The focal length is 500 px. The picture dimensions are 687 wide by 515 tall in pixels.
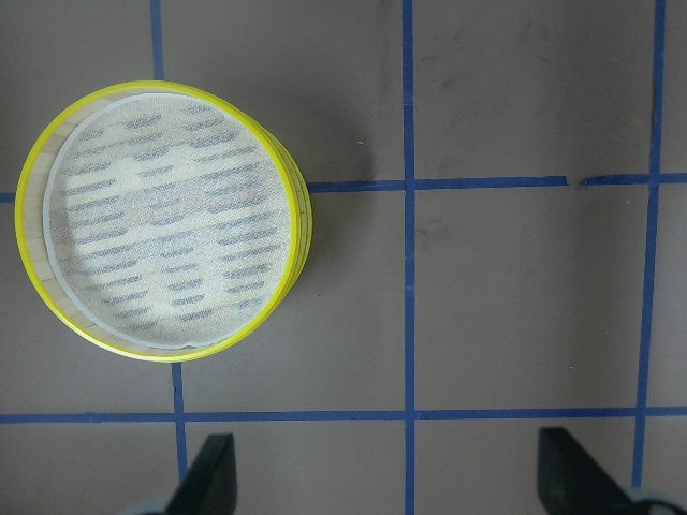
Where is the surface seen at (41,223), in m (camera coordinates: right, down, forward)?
(-0.252, -0.025, 0.404)

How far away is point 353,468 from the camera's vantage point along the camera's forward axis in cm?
52.8

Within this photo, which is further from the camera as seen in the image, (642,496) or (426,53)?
(642,496)

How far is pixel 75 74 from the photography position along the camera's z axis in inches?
19.06

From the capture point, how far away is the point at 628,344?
501 mm

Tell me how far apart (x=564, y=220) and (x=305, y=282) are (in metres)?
0.26

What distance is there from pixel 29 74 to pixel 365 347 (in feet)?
1.41

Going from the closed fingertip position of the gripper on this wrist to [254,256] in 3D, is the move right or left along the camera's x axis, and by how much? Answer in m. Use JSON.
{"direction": "left", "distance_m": 0.090}

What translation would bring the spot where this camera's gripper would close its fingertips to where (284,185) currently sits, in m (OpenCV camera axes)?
(-0.059, -0.112, 0.211)

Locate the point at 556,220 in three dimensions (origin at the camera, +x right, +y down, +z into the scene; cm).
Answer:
(20.3, -3.3, 48.6)

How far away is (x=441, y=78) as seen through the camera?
47.2 centimetres

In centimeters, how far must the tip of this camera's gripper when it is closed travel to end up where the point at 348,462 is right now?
40.2

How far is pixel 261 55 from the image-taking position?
475mm

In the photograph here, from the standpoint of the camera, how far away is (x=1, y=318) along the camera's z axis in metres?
0.52

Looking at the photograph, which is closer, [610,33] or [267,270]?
[267,270]

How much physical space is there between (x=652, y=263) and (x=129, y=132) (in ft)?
1.63

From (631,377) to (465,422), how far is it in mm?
175

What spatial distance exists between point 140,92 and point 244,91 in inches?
4.92

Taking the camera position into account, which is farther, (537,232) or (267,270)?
(537,232)

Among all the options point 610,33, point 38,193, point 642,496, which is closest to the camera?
point 38,193

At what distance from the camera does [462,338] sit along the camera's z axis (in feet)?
1.66

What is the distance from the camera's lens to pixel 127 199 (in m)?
0.41

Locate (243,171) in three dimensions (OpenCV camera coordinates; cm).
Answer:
(-8.7, -6.7, 40.2)

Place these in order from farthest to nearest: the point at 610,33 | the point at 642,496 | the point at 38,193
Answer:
the point at 642,496, the point at 610,33, the point at 38,193

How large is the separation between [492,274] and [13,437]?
0.54 m

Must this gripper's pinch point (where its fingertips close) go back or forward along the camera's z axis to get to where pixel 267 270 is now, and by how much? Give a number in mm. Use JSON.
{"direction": "forward", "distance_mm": 252}

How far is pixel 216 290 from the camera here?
0.42 meters
